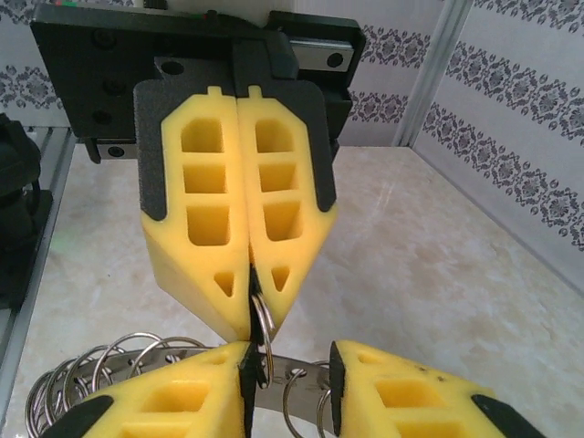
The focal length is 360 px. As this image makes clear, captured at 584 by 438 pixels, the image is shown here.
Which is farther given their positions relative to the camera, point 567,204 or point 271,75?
point 567,204

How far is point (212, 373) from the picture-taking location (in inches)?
2.84

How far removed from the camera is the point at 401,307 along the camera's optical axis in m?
0.449

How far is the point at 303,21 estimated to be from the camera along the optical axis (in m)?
0.126

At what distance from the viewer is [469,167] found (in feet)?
2.462

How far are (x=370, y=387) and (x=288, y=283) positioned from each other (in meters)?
0.034

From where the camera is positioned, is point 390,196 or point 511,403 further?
point 390,196

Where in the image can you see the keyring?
[266, 333]

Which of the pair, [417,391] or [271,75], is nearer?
[417,391]

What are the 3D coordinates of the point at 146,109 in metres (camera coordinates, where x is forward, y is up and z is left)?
(0.093, 0.029, 0.038)

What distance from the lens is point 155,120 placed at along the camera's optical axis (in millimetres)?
92

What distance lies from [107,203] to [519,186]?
695mm

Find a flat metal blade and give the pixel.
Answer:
(301, 384)

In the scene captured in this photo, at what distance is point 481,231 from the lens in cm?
62.1

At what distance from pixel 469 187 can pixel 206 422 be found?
80.4cm

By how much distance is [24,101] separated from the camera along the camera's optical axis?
60.5 cm

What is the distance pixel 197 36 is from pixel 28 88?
663 mm

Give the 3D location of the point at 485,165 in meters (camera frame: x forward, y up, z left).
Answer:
(0.713, 0.115, -0.388)

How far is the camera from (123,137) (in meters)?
0.132
